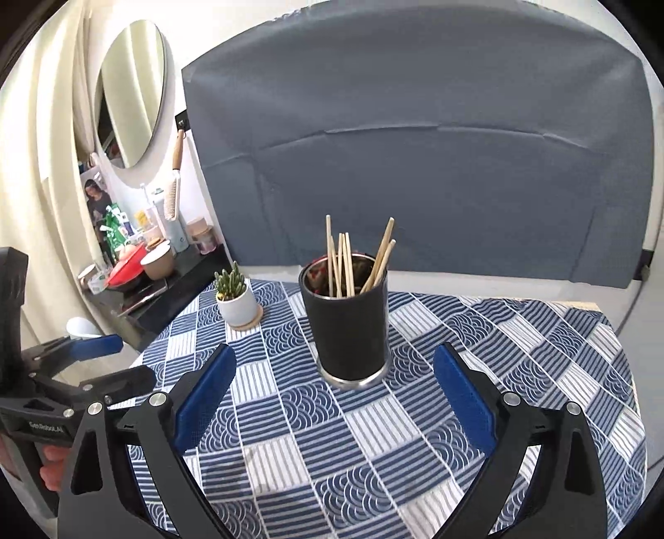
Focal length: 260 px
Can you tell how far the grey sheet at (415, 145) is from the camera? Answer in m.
Approx. 0.397 meters
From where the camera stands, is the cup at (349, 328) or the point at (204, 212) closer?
The cup at (349, 328)
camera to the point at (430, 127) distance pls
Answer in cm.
Approx. 36.8 centimeters
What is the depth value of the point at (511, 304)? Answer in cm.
Approx. 40.4 centimeters
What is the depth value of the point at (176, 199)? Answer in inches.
Approx. 21.1 inches
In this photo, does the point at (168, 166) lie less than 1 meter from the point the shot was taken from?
Yep
